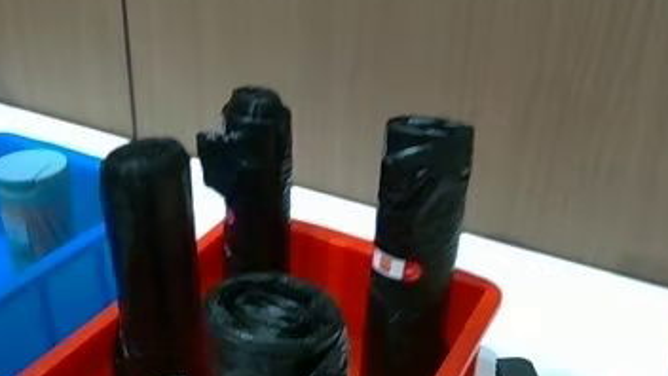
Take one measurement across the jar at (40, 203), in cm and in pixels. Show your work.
True span ≈ 4.6 cm
Endpoints: (0, 213), (70, 197)
Span in the image = sqrt((70 - 0)^2 + (213 - 197)^2) = 72 px
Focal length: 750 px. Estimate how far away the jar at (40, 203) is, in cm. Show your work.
Depth = focal length * true span / span in the image = 750 * 4.6 / 72 = 47.9 cm
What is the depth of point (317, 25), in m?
0.599
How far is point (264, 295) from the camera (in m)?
0.253
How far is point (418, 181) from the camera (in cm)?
37.0
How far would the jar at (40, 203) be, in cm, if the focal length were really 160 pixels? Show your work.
Depth = focal length * true span / span in the image = 160 * 4.6 / 72 = 10.2 cm
